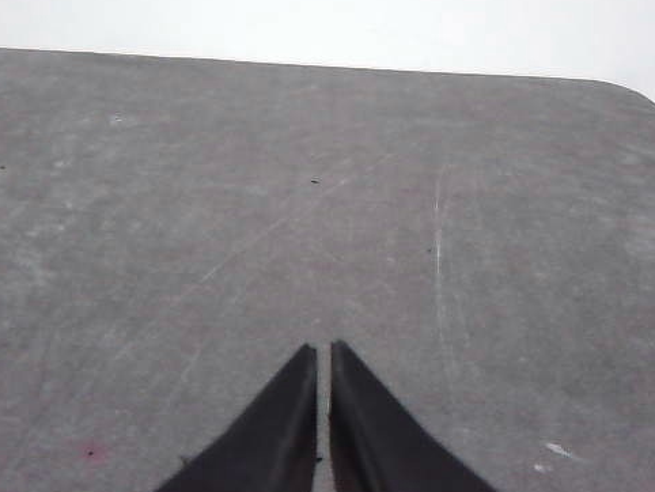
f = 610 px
The estimated depth of pixel (499, 140) from the camera is 56.0 cm.
The estimated depth of pixel (583, 120) from the camera is 61.9 cm.
The estimated depth of pixel (405, 298) from the camera is 35.2 cm.
The estimated depth of pixel (337, 80) from the camera is 67.0 cm.
The estimated depth of pixel (163, 25) from the camera is 68.6 cm.
The estimated depth of pixel (521, 203) from the camera is 45.9 cm.
